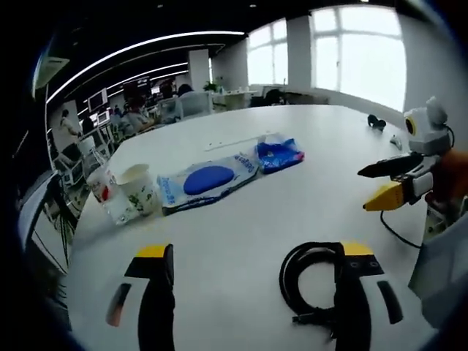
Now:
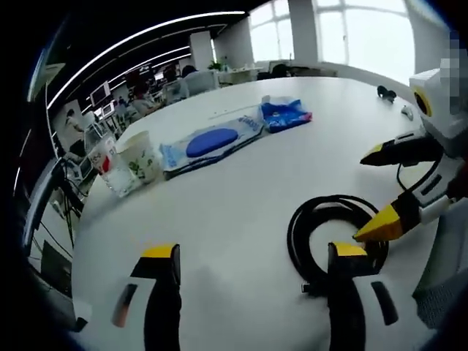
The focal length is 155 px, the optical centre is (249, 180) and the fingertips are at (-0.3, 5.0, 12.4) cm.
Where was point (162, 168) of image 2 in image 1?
[161, 203]
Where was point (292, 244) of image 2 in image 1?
[283, 282]
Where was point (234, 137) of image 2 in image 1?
[230, 177]
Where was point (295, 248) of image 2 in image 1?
[285, 285]
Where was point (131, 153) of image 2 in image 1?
[131, 186]
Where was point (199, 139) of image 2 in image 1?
[197, 175]
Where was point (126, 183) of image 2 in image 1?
[124, 211]
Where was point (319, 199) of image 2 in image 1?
[309, 245]
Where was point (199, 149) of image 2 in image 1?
[197, 187]
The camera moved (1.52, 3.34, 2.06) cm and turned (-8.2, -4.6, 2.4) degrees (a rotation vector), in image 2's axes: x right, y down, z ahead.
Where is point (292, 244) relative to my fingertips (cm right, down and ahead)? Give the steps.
Match in image 1: (283, 282)
Lens distortion: too large to triangulate
Estimated depth ≈ 13.7 cm
Right of the camera ≈ 4.2 cm
Down from the camera ≈ 6.1 cm
From the fingertips = (right, down, depth) - fingertips = (4.2, 6.1, 13.7) - (-0.3, 5.0, 12.4) = (4.5, 1.1, 1.3) cm
Would closing now pinch that exact spot? maybe
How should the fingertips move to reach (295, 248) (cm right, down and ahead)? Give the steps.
Match in image 1: (285, 285)
Lens distortion: too large to triangulate
Estimated depth ≈ 13.3 cm
Right of the camera ≈ 4.4 cm
Down from the camera ≈ 6.5 cm
From the fingertips = (right, down, depth) - fingertips = (4.4, 6.5, 13.3) - (-0.3, 5.0, 12.4) = (4.7, 1.5, 0.9) cm
Would closing now pinch that exact spot? maybe
